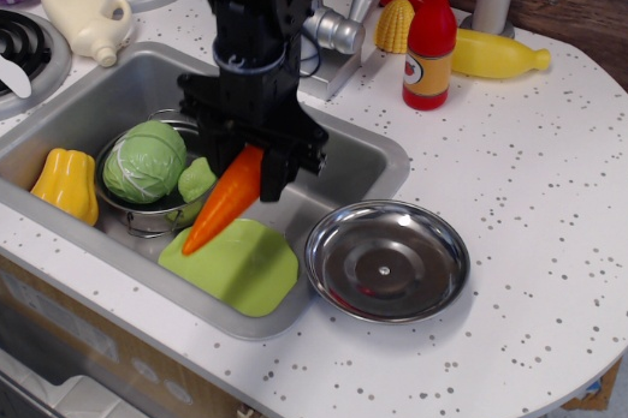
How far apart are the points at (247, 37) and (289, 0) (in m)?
0.029
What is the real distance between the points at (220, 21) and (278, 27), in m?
0.032
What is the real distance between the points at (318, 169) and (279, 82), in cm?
5.7
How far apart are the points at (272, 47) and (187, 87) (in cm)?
7.6
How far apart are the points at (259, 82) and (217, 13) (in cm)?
4.4
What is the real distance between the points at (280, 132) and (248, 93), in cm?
3.1
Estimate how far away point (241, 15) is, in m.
0.369
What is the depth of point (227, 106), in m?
0.425
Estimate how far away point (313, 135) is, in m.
0.419
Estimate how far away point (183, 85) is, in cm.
44.3
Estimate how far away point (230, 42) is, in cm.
38.6
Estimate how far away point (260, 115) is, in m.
0.417
